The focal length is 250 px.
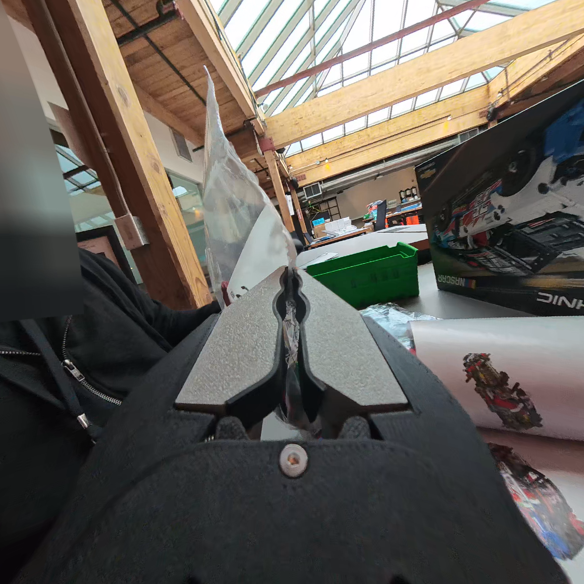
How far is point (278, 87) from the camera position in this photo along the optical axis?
15.219 ft

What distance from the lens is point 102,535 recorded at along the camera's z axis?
0.040 meters

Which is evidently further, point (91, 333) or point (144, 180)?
point (144, 180)

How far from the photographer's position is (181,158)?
4055 millimetres

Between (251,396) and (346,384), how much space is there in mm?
27

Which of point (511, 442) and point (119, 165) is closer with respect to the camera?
point (511, 442)

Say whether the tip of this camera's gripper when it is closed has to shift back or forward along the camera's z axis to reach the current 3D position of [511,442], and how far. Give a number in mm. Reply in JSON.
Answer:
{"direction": "forward", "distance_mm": 33}

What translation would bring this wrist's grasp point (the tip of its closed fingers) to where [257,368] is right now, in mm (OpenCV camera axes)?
(-10, 37, -79)

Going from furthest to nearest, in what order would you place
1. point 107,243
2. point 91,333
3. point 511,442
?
point 107,243
point 91,333
point 511,442

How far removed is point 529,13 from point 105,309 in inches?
278.19

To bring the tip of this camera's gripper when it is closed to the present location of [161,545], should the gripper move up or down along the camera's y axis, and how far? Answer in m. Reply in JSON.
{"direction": "down", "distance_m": 0.055}

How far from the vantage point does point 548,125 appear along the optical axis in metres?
0.264

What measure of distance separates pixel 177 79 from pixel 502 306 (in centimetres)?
462.8

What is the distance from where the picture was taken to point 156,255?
37.05 inches

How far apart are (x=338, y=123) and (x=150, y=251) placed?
210.23 inches

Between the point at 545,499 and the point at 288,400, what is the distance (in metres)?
0.165

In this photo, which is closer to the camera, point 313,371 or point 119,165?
point 313,371

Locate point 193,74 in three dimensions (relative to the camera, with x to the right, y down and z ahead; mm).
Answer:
(-1362, -3008, 3391)

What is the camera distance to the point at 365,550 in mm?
39

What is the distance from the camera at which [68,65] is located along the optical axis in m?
0.805

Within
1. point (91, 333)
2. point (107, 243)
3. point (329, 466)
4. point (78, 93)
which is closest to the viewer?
point (329, 466)

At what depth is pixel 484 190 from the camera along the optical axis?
36.4cm

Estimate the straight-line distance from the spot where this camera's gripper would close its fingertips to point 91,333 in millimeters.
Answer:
337

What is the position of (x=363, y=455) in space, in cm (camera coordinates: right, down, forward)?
(1.5, 3.4, 5.1)

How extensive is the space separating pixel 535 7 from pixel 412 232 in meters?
7.544

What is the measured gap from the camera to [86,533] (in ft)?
0.135

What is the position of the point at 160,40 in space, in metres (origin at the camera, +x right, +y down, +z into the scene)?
(-1.494, -2.859, 2.789)
